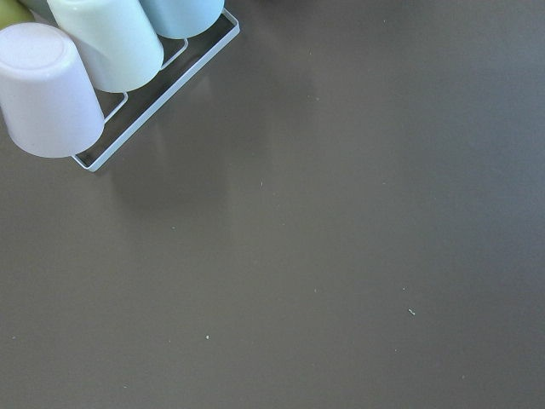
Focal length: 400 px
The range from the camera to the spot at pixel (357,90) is 431mm.
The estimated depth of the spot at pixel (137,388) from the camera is 395mm.
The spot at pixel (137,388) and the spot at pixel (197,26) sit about 349mm from each other.
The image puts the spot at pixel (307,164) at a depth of 421mm.
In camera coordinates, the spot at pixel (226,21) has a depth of 437mm.
